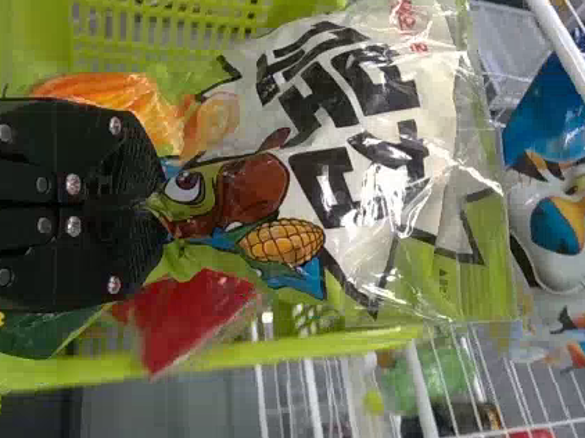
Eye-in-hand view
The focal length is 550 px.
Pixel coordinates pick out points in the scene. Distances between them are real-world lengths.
Find the distance between the point at (524, 222) and the point at (520, 119). Tell me briefly.

Around 10.6 cm.

Need depth of the point at (524, 222) from the camera. Answer in a sentence.

It's about 46.7 cm away.

Next: the point at (520, 119) or the point at (97, 283), which is closer to the camera? Answer in a sentence.

It's the point at (97, 283).

Tell me how much more distant the point at (542, 190) is than the point at (133, 275). Answer in a sentence.

The point at (542, 190) is 29.5 cm farther back.

how much behind the point at (79, 182) is the point at (379, 399)
Tell me briefly.

Roughly 56.8 cm farther from the camera.

what's the real distance the point at (97, 283) to the point at (379, 399)
Answer in a sentence.

It's about 62.4 cm.

what's the real distance the point at (542, 190) to the point at (133, 275)
Tell me briefly.

~39.8 cm

